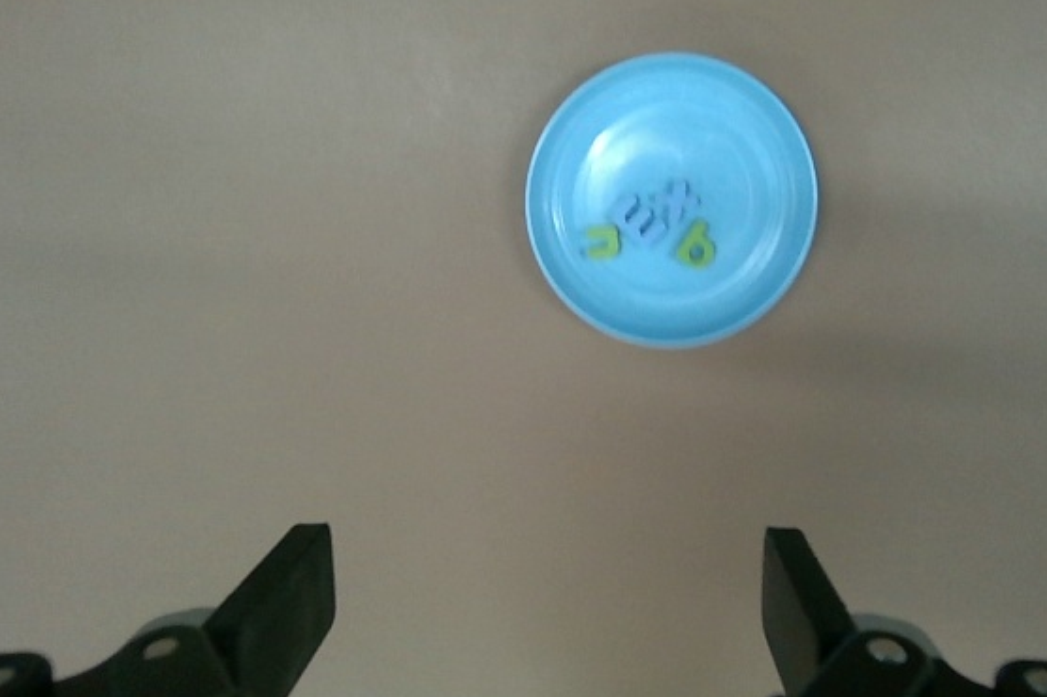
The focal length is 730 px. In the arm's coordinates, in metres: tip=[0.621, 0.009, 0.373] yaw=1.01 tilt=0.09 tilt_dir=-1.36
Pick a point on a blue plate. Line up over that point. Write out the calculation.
Blue plate: pixel (675, 95)
Going straight down, the gripper lands at: (613, 299)
Offset right in the picture ≈ 0.045 m
Offset up in the picture ≈ 0.143 m
Picture right, in the arm's axes = (cos(yaw), sin(yaw)) = (cos(1.01), sin(1.01)) = (0.532, 0.847)
Picture up, in the arm's axes = (-sin(yaw), cos(yaw)) = (-0.847, 0.532)
Move = offset right × picture right + offset up × picture up = 0.045 × (0.532, 0.847) + 0.143 × (-0.847, 0.532) = (-0.097, 0.114) m
Target = tip + move = (0.621, 0.009) + (-0.097, 0.114) = (0.524, 0.123) m
Distance to move = √((-0.097)² + 0.114²) = 0.150 m
Lined up already (within 0.02 m)? 0.150 ≥ 0.02, so no
